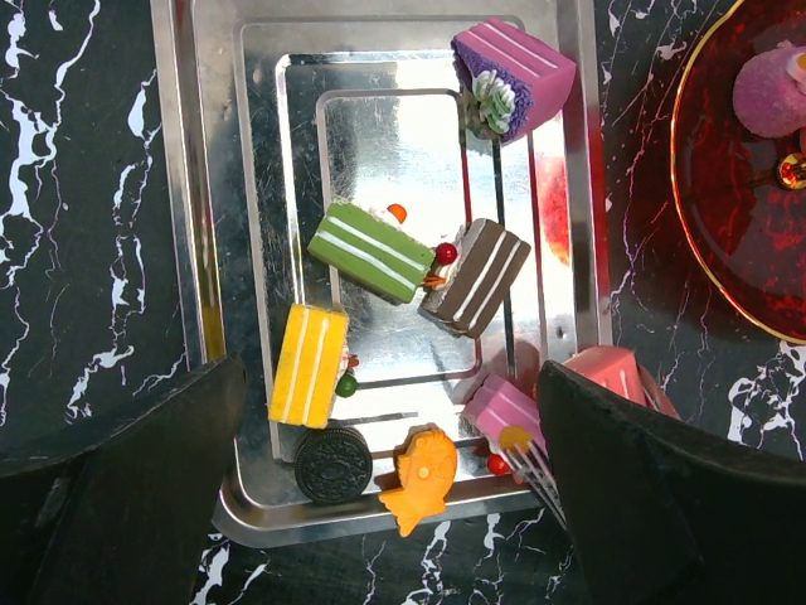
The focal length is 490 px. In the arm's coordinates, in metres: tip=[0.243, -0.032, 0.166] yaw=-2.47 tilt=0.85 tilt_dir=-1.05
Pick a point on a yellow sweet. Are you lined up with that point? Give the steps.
Yellow sweet: pixel (315, 339)
Going straight down, the gripper lands at: (350, 330)
Error right in the image ≈ -0.022 m
Error up in the image ≈ -0.002 m
Image right, in the arm's axes = (cos(yaw), sin(yaw)) = (cos(-2.47), sin(-2.47)) = (-0.783, -0.622)
Image up, in the arm's axes = (-sin(yaw), cos(yaw)) = (0.622, -0.783)
Move = error right * image right + error up * image up = -0.022 * (-0.783, -0.622) + (-0.002) * (0.622, -0.783) = (0.016, 0.015) m
Target = tip + move = (0.243, -0.032) + (0.016, 0.015) = (0.259, -0.017) m
Distance to move = sqrt(0.016^2 + 0.015^2) = 0.022 m
Lined up (within 0.02 m)? 0.022 >= 0.02, so no
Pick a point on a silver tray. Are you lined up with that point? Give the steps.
Silver tray: pixel (300, 103)
Going straight down, the gripper lands at: (350, 330)
Error right in the image ≈ -0.029 m
Error up in the image ≈ 0.133 m
Image right, in the arm's axes = (cos(yaw), sin(yaw)) = (cos(-2.47), sin(-2.47)) = (-0.783, -0.622)
Image up, in the arm's axes = (-sin(yaw), cos(yaw)) = (0.622, -0.783)
Move = error right * image right + error up * image up = -0.029 * (-0.783, -0.622) + 0.133 * (0.622, -0.783) = (0.105, -0.086) m
Target = tip + move = (0.243, -0.032) + (0.105, -0.086) = (0.348, -0.118) m
Distance to move = sqrt(0.105^2 + (-0.086)^2) = 0.136 m
Lined up (within 0.02 m)? 0.136 >= 0.02, so no
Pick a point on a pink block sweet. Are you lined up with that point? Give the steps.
Pink block sweet: pixel (519, 78)
Going straight down, the gripper lands at: (350, 330)
Error right in the image ≈ 0.084 m
Error up in the image ≈ 0.134 m
Image right, in the arm's axes = (cos(yaw), sin(yaw)) = (cos(-2.47), sin(-2.47)) = (-0.783, -0.622)
Image up, in the arm's axes = (-sin(yaw), cos(yaw)) = (0.622, -0.783)
Move = error right * image right + error up * image up = 0.084 * (-0.783, -0.622) + 0.134 * (0.622, -0.783) = (0.018, -0.157) m
Target = tip + move = (0.243, -0.032) + (0.018, -0.157) = (0.261, -0.189) m
Distance to move = sqrt(0.018^2 + (-0.157)^2) = 0.158 m
Lined up (within 0.02 m)? 0.158 >= 0.02, so no
